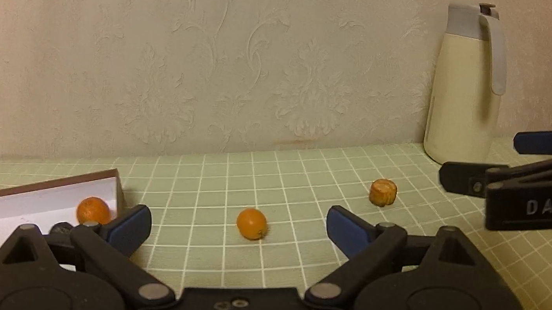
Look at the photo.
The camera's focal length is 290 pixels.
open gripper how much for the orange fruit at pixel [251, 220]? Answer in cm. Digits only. 3.1
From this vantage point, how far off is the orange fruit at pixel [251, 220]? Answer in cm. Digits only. 29.1
